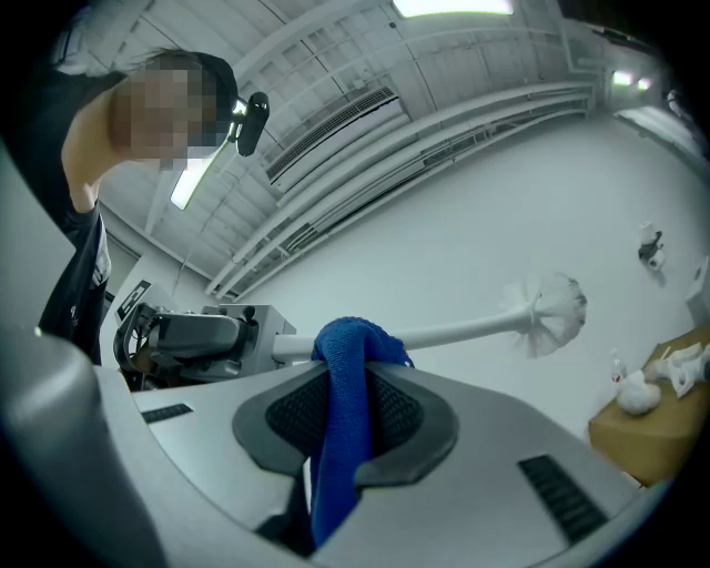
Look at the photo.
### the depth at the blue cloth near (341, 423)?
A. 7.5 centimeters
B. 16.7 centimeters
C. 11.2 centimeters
A

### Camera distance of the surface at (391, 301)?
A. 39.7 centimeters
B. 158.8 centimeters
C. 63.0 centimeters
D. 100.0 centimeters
D

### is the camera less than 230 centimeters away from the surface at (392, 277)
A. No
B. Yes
B

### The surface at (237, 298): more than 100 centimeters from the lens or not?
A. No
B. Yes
B

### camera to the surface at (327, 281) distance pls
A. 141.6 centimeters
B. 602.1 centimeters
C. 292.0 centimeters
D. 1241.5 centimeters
A

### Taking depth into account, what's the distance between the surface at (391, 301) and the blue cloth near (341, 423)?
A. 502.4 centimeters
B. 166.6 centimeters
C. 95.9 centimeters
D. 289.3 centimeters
C

